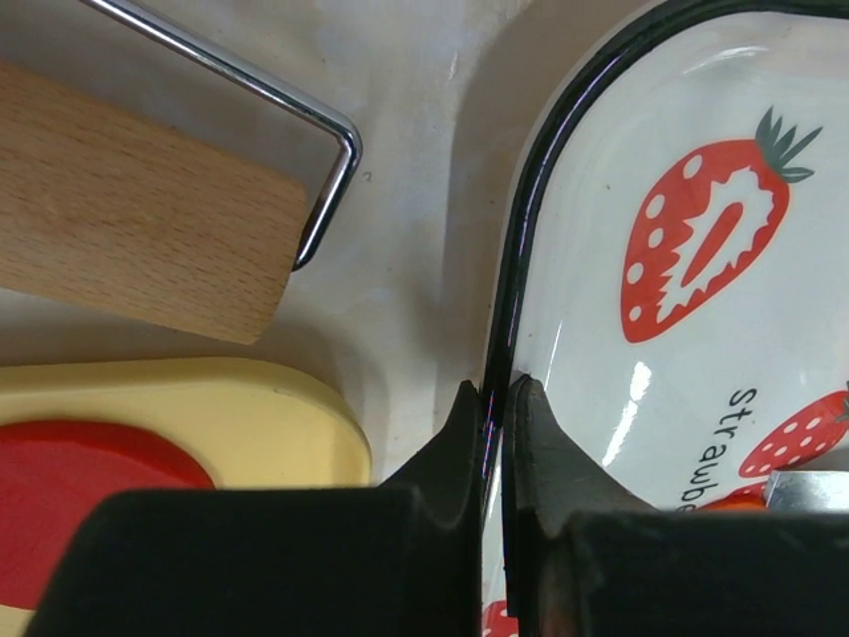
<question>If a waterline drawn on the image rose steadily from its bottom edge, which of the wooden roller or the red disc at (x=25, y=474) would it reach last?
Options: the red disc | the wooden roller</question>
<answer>the wooden roller</answer>
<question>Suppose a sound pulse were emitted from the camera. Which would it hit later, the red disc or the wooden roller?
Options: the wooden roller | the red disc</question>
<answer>the red disc</answer>
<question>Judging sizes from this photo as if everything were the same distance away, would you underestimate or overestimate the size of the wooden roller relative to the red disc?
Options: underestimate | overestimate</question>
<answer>overestimate</answer>
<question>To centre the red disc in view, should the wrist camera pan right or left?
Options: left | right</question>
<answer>left</answer>
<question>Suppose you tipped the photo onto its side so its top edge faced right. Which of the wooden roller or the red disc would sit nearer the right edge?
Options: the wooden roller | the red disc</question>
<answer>the wooden roller</answer>
